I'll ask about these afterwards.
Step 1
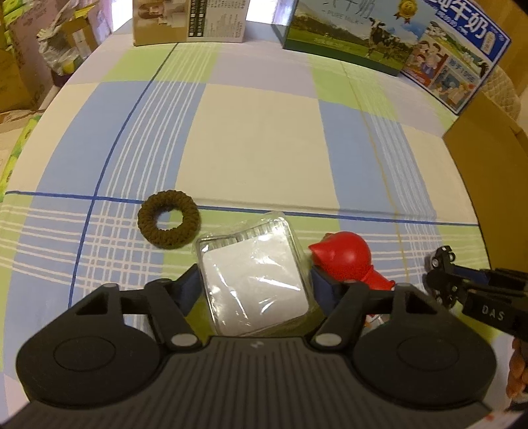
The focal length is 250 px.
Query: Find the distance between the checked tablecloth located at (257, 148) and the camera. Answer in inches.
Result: approximately 9.3 inches
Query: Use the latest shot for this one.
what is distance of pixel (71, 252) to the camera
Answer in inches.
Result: approximately 6.0 inches
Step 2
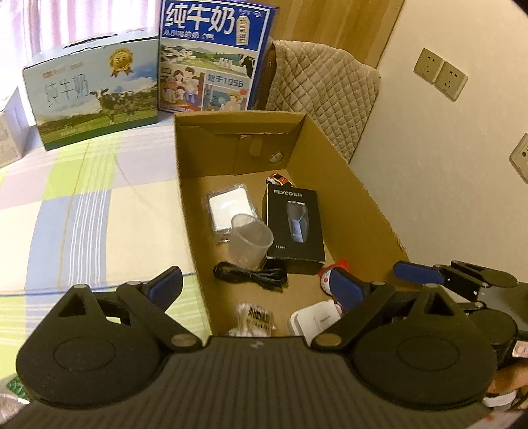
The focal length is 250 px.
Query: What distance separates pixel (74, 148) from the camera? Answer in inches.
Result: approximately 15.7 inches
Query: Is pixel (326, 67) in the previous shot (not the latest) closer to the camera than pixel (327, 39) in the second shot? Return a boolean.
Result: true
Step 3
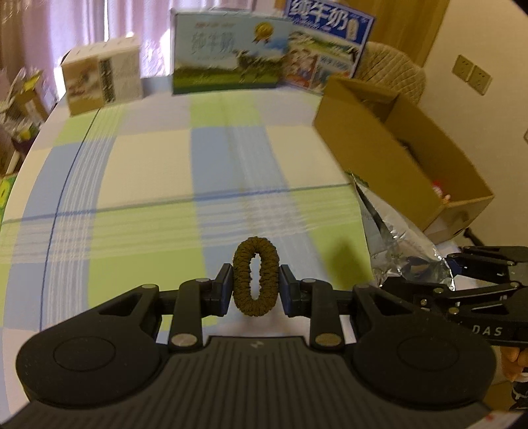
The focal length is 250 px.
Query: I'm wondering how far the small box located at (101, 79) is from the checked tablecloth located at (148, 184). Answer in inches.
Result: approximately 11.5 inches
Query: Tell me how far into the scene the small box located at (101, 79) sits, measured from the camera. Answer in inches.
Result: approximately 15.1 inches
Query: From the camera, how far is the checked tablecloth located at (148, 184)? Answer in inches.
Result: approximately 13.3 inches
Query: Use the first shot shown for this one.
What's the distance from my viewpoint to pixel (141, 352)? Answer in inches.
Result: approximately 2.0 inches
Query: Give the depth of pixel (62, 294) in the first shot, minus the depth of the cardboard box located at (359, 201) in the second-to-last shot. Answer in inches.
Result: -6.3 inches
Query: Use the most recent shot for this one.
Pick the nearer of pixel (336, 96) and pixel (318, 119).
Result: pixel (336, 96)
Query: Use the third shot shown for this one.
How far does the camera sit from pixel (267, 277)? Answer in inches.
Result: approximately 6.0 inches
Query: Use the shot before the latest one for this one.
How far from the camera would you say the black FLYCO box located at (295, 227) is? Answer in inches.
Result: approximately 13.2 inches
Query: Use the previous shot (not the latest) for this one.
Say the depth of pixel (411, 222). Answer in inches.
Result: approximately 26.7 inches
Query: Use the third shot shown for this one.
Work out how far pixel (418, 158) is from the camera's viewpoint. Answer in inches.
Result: approximately 18.2 inches
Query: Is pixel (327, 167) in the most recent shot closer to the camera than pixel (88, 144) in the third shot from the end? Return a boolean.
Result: false
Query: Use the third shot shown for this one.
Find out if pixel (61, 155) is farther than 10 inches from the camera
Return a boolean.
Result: true
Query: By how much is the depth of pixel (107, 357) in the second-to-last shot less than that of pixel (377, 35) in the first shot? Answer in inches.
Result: 11.1 inches
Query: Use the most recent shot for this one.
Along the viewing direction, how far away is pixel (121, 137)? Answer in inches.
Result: approximately 15.4 inches
